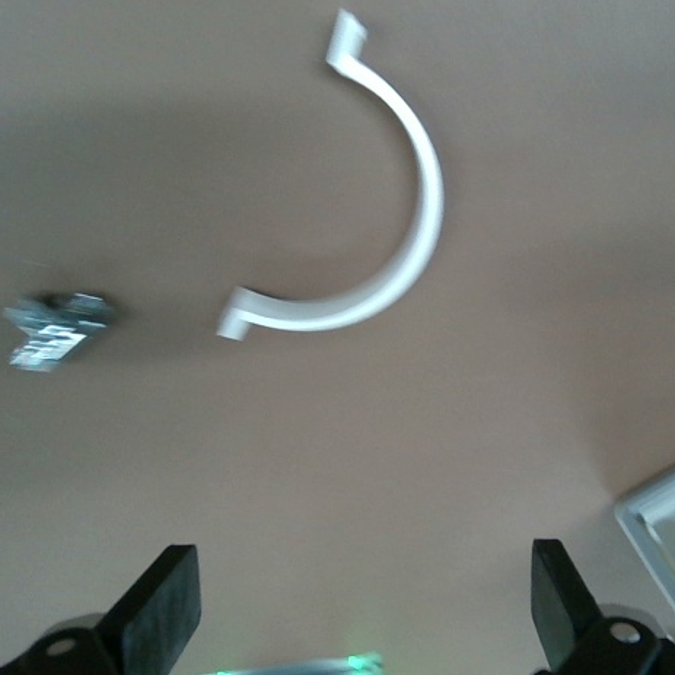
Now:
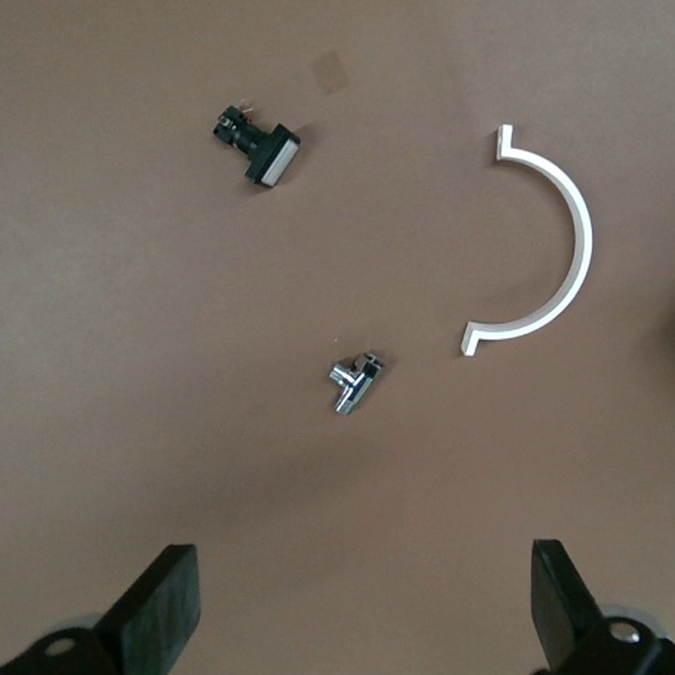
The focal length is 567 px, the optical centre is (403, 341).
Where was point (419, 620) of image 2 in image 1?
hidden
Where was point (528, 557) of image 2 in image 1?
[273, 559]
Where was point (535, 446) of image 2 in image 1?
[305, 451]
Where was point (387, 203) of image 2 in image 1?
[139, 79]
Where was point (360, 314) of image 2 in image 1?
[79, 238]
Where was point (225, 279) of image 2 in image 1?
out of view
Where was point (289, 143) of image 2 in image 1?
out of view
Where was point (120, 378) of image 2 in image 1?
out of view
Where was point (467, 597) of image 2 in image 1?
hidden
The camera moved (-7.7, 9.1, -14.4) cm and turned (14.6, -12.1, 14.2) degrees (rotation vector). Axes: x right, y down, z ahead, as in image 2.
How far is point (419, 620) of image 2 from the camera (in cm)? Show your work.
Same point in image 1: hidden, so can't triangulate
Depth ≈ 57.5 cm
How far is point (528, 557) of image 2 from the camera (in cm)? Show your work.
Same point in image 1: (273, 559)
Lens distortion: small
Corrected for the turn = (273, 559) rotated by (-14.6, 12.1, -14.2) degrees = (468, 755)
Parallax in y = 755 - 557 = 198 px
Pixels from centre = 755 - 341 = 414 px
Depth = (focal length · move down - pixels from centre · move ahead) / parallax = (567 · 9.1 - 414 · (-14.4)) / 198 = (5159.7 - (-5961.6)) / 198 = 11121.3 / 198 = 56.2 cm
